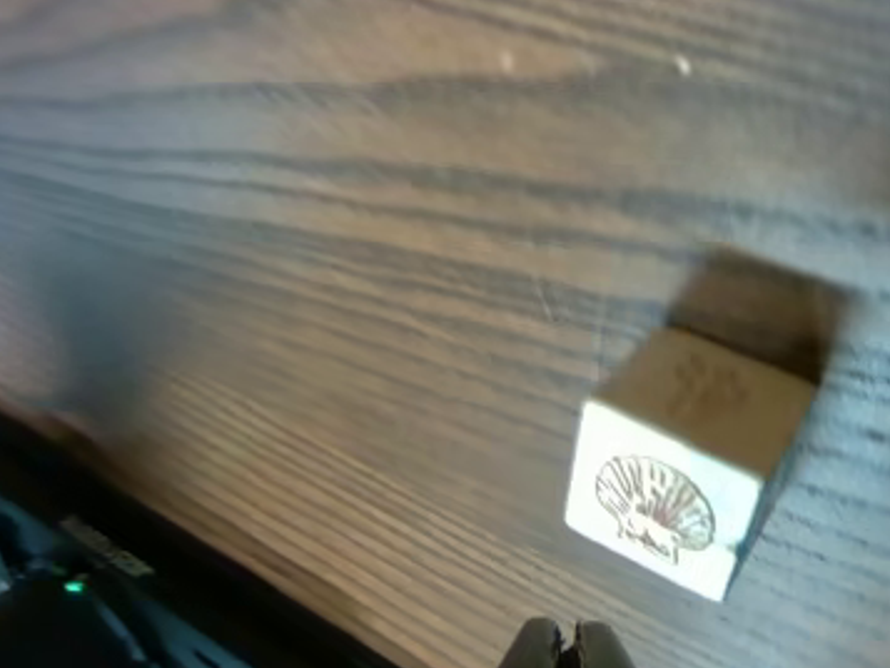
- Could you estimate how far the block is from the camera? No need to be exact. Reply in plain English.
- In this image, the depth of the block is roughly 5 inches.
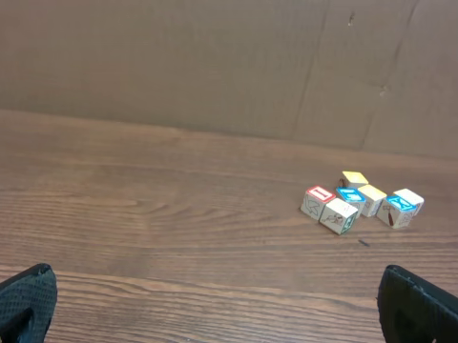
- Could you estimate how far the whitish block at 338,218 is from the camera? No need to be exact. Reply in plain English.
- In this image, the depth of the whitish block at 338,218 is roughly 15 inches.
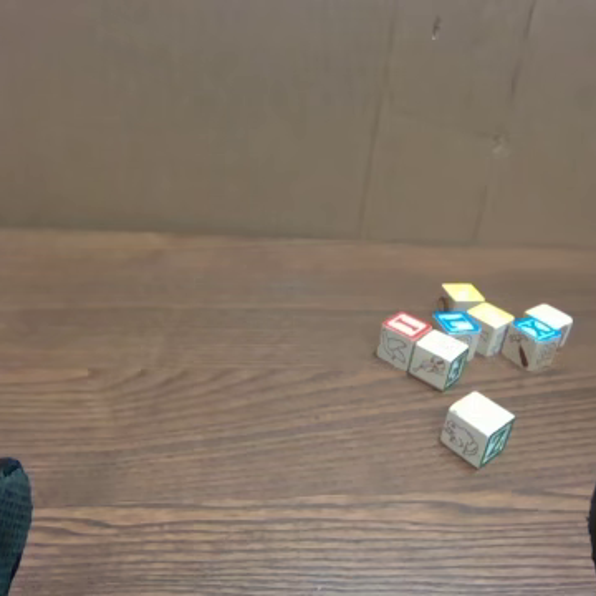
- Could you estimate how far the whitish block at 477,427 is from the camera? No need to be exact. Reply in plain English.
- In this image, the depth of the whitish block at 477,427 is roughly 13 inches.
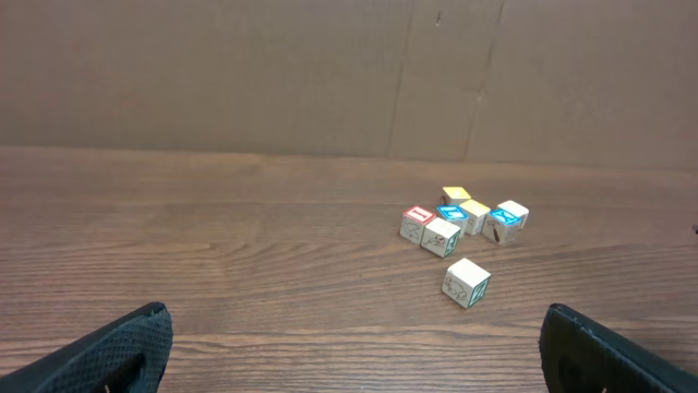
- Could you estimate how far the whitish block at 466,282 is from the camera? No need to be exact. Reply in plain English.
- In this image, the depth of the whitish block at 466,282 is roughly 13 inches.
